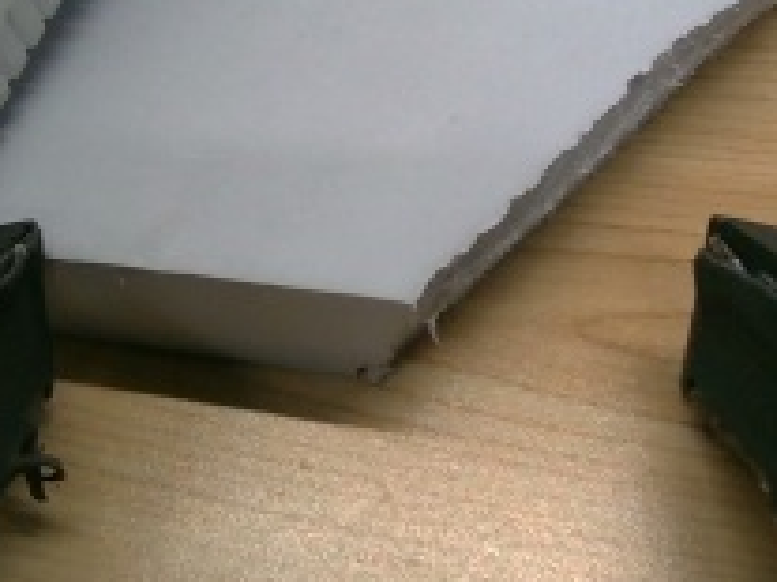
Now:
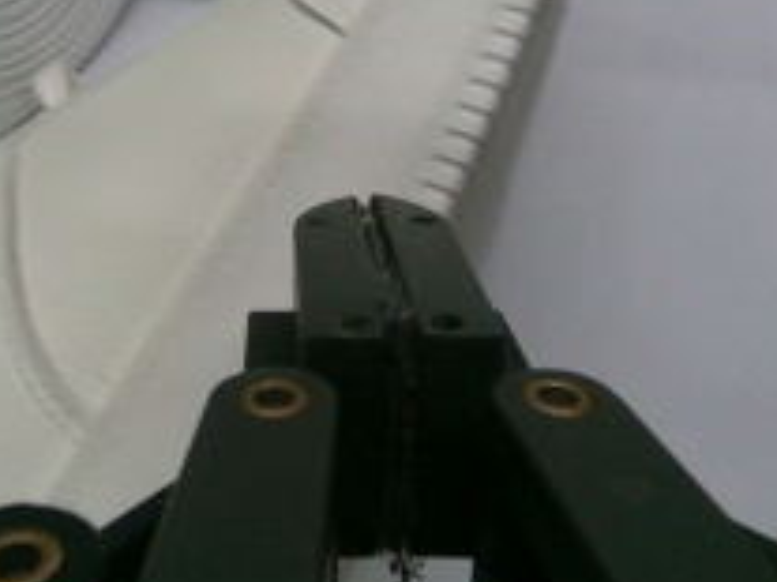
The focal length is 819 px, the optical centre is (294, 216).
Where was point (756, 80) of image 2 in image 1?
out of view
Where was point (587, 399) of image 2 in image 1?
on the gripper
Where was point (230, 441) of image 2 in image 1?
on the gripper
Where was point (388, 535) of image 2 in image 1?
on the gripper
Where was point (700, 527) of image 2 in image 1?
on the gripper
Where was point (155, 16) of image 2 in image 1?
out of view
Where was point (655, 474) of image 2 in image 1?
on the gripper
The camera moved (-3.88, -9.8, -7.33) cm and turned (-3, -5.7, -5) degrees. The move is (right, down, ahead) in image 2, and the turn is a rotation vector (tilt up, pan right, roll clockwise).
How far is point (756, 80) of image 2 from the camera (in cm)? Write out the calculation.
Match in image 1: out of view, so can't triangulate
Estimated depth ≈ 26.4 cm
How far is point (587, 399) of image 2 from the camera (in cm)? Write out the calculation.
Match in image 1: it moves with the camera, so can't triangulate
Estimated depth ≈ 7.1 cm
